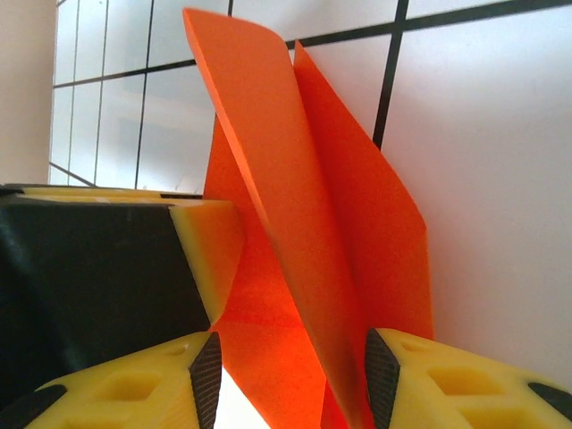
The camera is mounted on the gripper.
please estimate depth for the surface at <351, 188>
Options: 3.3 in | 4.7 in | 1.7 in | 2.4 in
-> 4.7 in
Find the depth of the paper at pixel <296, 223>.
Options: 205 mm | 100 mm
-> 100 mm
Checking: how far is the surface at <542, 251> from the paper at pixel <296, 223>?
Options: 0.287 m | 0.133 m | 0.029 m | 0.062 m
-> 0.062 m
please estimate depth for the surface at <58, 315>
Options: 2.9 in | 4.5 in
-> 2.9 in
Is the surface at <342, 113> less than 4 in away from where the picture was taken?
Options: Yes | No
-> No
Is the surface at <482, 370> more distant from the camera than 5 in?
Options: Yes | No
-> No
